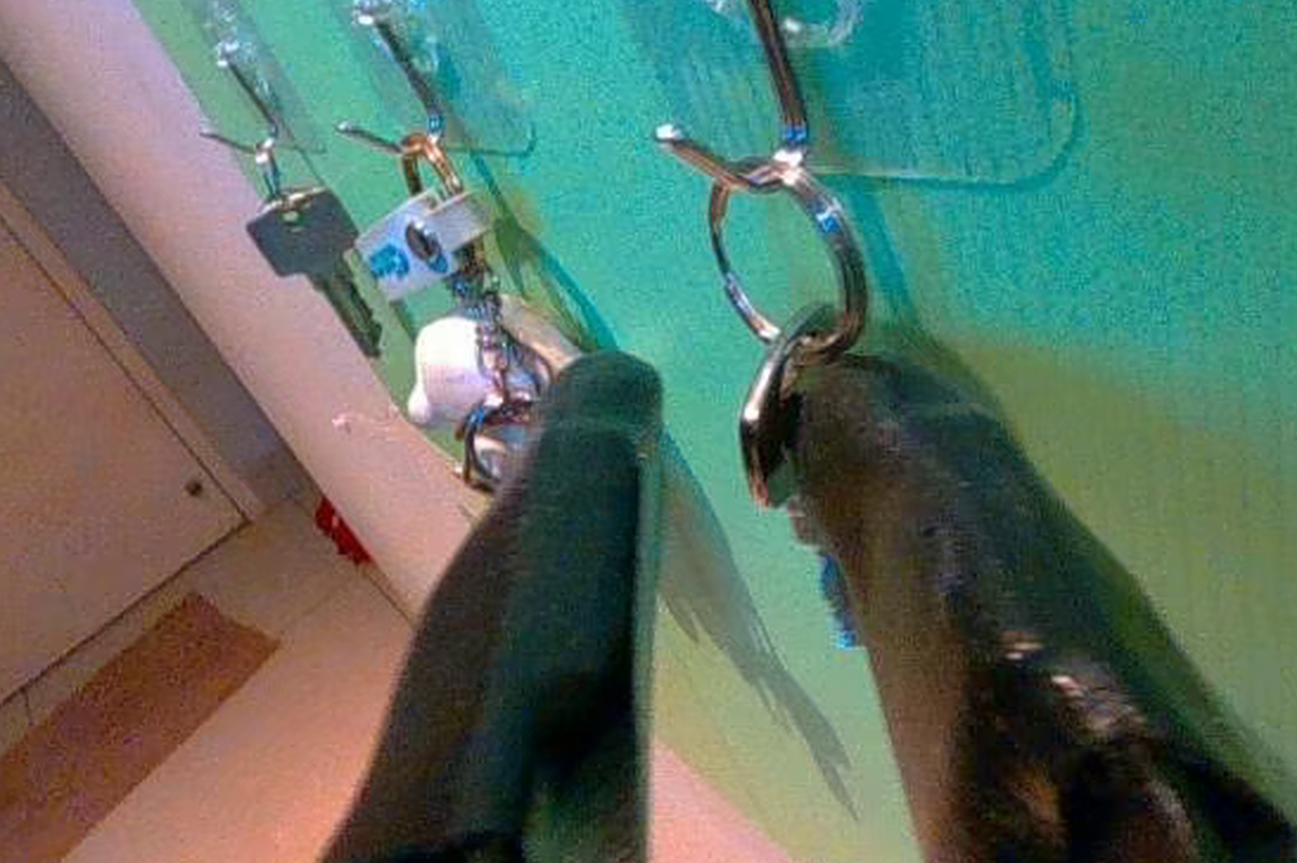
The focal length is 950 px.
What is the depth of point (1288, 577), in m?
0.093
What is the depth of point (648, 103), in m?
0.122
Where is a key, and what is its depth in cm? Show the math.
Location: (302, 231)
Edge pixels: (280, 195), (378, 349)
Size in the image = sqrt((378 - 280)**2 + (349 - 195)**2) = 183 px
True size ~ 5.4 cm
Depth = focal length * true size / size in the image = 950 * 5.4 / 183 = 28.0 cm
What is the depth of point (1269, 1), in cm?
6.3
